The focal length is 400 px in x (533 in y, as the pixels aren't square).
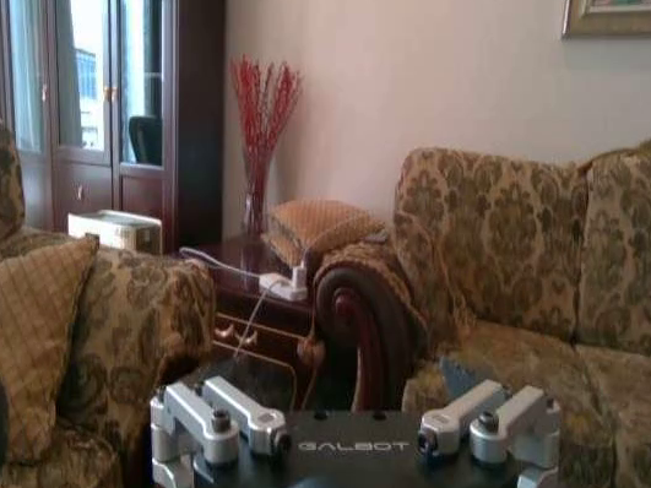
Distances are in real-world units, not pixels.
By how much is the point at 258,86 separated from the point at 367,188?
0.711 m

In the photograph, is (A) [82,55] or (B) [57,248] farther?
(A) [82,55]

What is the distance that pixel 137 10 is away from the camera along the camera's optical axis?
216.7 cm

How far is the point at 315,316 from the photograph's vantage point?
1333 mm

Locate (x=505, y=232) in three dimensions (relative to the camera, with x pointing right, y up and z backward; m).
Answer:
(0.721, 0.036, -1.601)

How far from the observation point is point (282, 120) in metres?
2.172

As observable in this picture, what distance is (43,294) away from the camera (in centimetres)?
86.9

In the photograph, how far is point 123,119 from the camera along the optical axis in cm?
224.0

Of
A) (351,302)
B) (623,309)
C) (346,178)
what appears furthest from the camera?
(346,178)

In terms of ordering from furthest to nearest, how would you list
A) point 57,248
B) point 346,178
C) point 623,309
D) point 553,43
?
point 346,178, point 553,43, point 623,309, point 57,248

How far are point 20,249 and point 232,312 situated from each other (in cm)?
68.1

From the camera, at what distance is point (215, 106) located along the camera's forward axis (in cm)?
232.2

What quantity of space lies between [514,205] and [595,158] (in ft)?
1.280

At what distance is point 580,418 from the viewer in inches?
41.17

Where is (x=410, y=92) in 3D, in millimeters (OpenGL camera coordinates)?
(424, 572, -1999)

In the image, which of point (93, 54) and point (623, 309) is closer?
point (623, 309)

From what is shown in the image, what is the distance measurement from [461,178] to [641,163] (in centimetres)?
63.9

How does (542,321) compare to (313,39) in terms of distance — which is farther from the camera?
(313,39)

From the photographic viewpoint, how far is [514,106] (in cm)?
183.8

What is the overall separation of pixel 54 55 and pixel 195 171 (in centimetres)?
108.3

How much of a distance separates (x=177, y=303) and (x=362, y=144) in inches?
54.95

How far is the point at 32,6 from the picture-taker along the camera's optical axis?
8.328ft

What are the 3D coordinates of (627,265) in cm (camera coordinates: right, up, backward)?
(109.8, -5.8, -145.7)
